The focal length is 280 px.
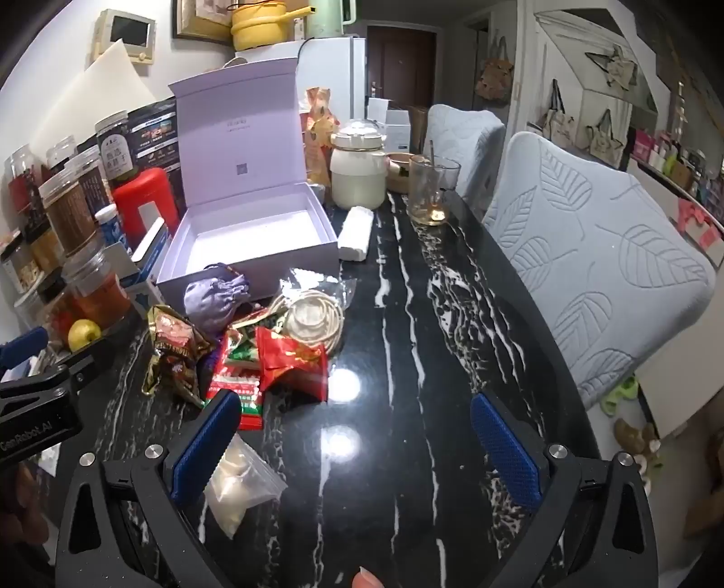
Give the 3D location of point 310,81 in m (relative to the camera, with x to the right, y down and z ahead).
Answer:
(-0.173, -0.863, 0.788)

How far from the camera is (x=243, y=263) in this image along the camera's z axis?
28.3 centimetres

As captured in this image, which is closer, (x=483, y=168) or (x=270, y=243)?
(x=270, y=243)

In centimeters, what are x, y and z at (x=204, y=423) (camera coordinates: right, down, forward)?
(-5.2, 3.9, 8.0)

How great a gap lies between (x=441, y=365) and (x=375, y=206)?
32.2 cm

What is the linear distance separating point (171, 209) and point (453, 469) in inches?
19.33

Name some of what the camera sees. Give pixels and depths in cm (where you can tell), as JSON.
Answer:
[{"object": "white towel roll", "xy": [357, 233], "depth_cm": 38.9}, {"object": "cream jug", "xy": [359, 172], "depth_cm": 41.3}, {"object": "purple drawstring pouch", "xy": [215, 296], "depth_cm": 26.0}, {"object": "glass", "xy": [430, 190]}, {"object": "gold-brown snack bag", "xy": [174, 348], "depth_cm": 20.3}, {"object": "lavender gift box", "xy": [288, 262], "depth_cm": 30.1}]

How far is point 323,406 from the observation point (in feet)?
0.748

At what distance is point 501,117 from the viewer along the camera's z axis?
1.562 m

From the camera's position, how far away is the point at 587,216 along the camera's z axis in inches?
11.54

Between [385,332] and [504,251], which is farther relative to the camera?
[504,251]

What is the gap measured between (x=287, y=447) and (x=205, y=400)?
0.281ft

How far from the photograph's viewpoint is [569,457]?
5.7 centimetres

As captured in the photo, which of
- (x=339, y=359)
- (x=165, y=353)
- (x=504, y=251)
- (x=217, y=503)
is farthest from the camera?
(x=504, y=251)

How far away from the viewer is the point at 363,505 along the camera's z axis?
0.552 feet

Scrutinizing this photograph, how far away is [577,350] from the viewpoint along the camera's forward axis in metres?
0.281

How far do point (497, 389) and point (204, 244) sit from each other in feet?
1.520

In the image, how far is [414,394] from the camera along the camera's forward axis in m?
0.237
